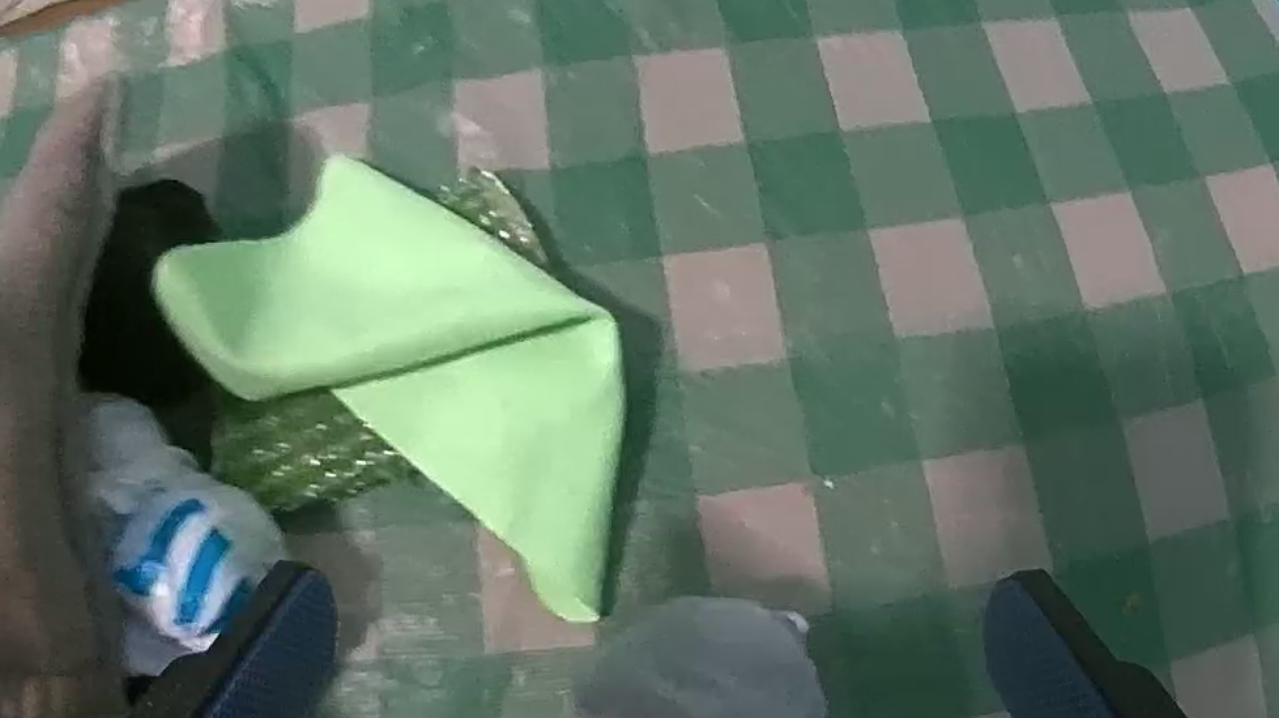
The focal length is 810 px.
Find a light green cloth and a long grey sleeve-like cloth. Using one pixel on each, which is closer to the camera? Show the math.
Light green cloth: pixel (477, 363), depth ≈ 20.5 cm
Long grey sleeve-like cloth: pixel (12, 628), depth ≈ 12.7 cm
Compare the depths: 12.7 < 20.5
Closer to the camera: long grey sleeve-like cloth
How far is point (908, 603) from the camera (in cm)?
19.4
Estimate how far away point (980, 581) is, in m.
0.19
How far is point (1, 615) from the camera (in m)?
0.13
